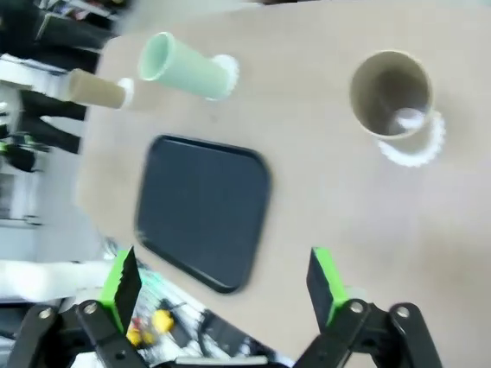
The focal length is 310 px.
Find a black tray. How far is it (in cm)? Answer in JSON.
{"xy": [201, 212], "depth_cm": 60.3}
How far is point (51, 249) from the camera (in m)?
3.404
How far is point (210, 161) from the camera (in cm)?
60.0
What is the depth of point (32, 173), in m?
3.791
